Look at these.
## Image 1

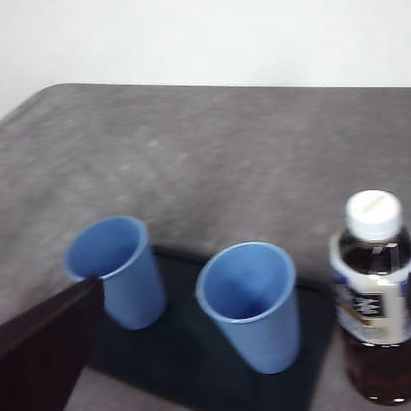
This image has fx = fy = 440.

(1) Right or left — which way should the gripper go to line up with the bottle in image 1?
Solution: right
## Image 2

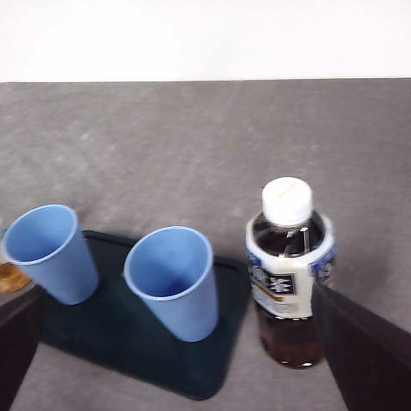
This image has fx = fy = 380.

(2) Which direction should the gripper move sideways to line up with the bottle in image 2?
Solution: right
